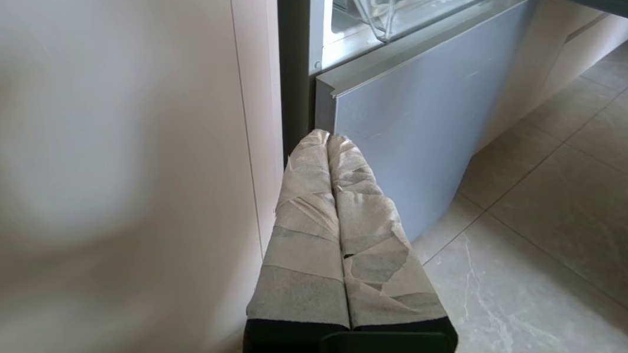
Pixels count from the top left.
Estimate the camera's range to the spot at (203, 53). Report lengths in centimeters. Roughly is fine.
about 45 cm
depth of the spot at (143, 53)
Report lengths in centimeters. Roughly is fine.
about 40 cm
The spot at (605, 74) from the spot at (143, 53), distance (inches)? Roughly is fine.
about 93 in
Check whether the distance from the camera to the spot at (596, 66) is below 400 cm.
yes
